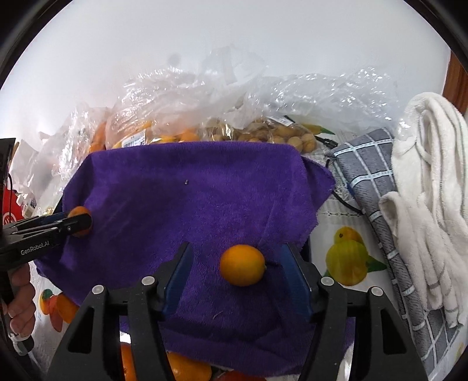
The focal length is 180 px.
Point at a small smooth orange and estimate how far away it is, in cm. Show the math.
Pixel: (241, 263)
Edges: (219, 265), (265, 265)
Apparent size = 265 - 219 = 46 px
Actual size ≈ 3.4 cm
Distance from the camera = focal length · actual size / apparent size = 180 · 3.4 / 46 = 13.3 cm
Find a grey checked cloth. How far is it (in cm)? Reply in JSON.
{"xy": [361, 161], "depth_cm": 17.1}
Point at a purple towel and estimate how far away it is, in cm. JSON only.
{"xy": [215, 196], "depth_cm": 19.7}
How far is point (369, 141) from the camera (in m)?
0.180
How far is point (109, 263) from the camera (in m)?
0.151
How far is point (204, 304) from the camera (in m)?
0.129
